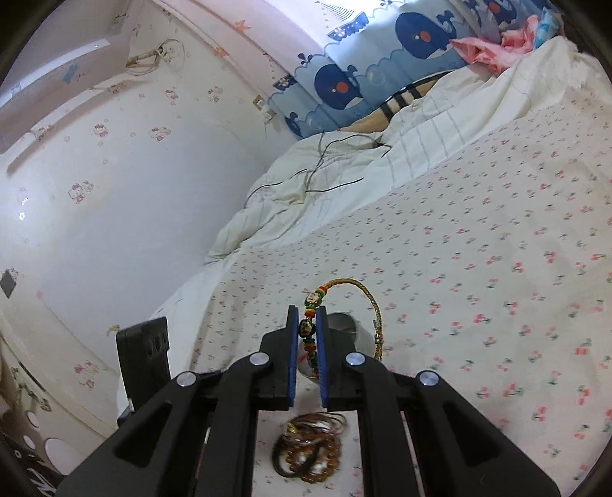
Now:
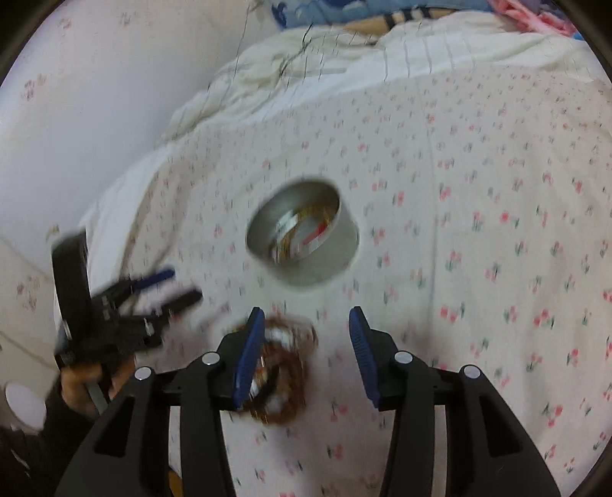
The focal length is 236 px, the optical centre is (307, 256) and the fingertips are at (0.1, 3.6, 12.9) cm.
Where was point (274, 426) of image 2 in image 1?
[316, 484]
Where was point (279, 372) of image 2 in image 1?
[320, 449]
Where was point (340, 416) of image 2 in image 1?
[360, 473]
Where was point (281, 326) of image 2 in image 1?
[322, 419]
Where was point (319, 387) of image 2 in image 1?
[347, 456]
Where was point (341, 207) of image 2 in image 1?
[360, 332]
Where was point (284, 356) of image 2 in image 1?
[324, 438]
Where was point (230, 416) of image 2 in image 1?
[284, 479]
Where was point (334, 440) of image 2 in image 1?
[355, 488]
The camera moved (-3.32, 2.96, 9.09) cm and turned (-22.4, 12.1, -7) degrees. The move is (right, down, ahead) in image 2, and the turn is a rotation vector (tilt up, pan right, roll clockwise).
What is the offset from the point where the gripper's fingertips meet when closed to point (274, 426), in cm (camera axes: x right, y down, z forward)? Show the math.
In image 1: (316, 484)
Lens distortion: too large to triangulate
Estimated depth ~ 14.8 cm
Right of the camera ~ -2.6 cm
Down from the camera ~ 13.3 cm
Offset = (right, down, depth) - fingertips = (-2.6, 13.3, 14.8) - (0.1, 3.6, 12.9) = (-2.7, 9.7, 1.9) cm
Is that point where the fingertips would close? no
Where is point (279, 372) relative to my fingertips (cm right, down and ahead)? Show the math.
In image 1: (320, 449)
Lens distortion: too large to triangulate
Estimated depth ~ 16.8 cm
Right of the camera ~ -2.2 cm
Down from the camera ~ 9.1 cm
Offset = (right, down, depth) - fingertips = (-2.2, 9.1, 16.8) - (0.1, 3.6, 12.9) = (-2.3, 5.5, 3.9) cm
Is that point where the fingertips would close? no
